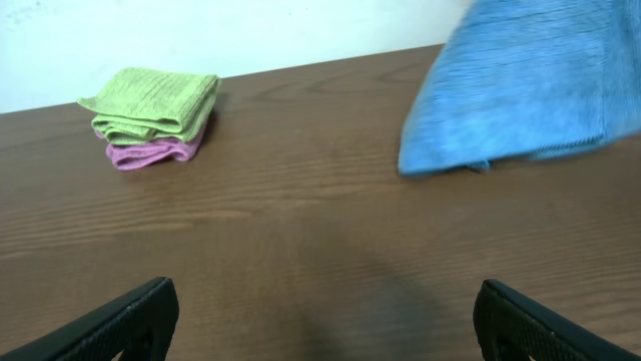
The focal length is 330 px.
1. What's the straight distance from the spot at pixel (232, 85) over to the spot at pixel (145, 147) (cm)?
about 22.2 centimeters
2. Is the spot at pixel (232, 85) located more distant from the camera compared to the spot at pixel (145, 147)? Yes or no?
yes
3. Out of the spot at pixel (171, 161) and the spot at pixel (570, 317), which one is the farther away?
the spot at pixel (171, 161)
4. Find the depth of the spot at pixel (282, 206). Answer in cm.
about 33.1 centimeters
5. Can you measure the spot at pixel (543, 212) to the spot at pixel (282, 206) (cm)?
about 24.3 centimeters
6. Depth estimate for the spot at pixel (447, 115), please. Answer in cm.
about 30.9 centimeters
